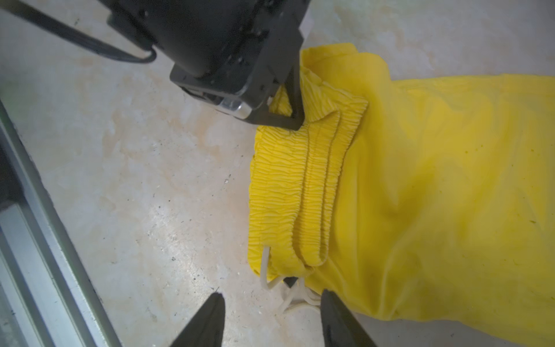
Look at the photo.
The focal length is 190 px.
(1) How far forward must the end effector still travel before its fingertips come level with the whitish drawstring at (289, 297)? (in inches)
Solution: 2.5 inches or so.
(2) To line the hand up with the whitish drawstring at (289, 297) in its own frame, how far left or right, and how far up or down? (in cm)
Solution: Go 1.4 centimeters right and 9.7 centimeters down.
